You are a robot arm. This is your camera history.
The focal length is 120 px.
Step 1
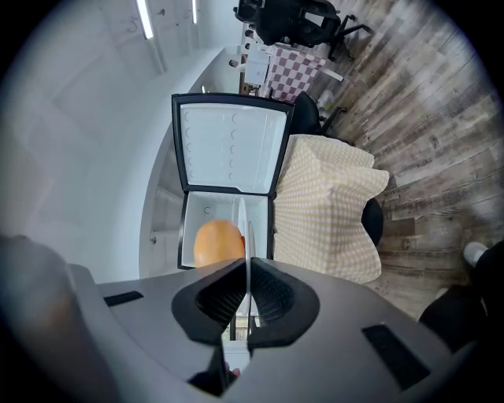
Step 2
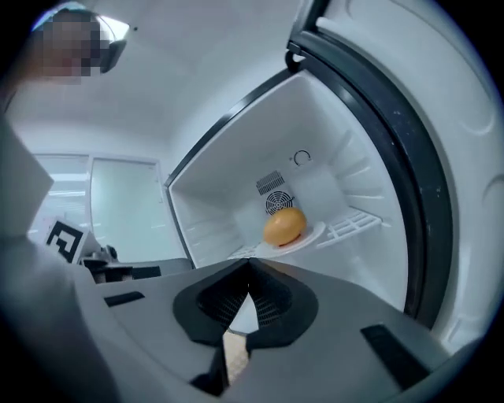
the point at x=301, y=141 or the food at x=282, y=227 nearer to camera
food at x=282, y=227
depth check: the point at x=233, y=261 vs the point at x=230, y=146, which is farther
point at x=230, y=146
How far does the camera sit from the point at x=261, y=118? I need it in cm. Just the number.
18.5
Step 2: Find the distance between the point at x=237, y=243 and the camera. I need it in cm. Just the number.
39.3
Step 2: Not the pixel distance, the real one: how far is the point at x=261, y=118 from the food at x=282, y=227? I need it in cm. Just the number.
20.0
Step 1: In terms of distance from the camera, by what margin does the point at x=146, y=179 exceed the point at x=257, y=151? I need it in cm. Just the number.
84.6
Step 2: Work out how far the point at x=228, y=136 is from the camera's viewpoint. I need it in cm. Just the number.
20.1
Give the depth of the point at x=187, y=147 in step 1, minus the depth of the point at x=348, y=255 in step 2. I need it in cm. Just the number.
17.1
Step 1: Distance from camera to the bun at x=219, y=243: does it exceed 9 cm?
yep
